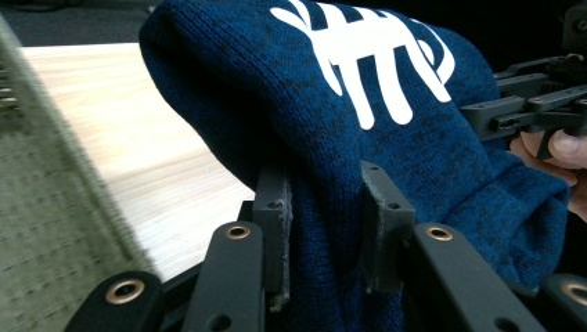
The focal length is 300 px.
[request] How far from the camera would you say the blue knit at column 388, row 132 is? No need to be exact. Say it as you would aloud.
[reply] fourteen centimetres
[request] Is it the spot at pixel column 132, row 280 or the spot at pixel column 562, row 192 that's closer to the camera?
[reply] the spot at pixel column 132, row 280
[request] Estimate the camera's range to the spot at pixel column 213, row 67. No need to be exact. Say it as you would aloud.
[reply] eight centimetres
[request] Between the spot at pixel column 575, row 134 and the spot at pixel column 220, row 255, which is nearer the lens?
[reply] the spot at pixel column 220, row 255
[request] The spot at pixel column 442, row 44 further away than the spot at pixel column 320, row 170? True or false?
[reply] true
